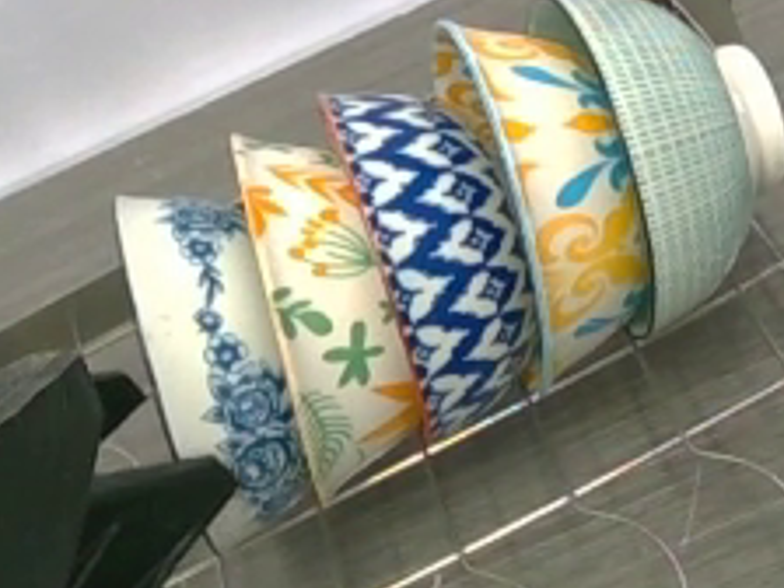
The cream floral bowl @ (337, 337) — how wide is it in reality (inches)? 1.3
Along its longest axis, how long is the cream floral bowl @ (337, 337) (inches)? 3.7
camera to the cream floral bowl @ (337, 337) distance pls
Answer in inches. 15.2
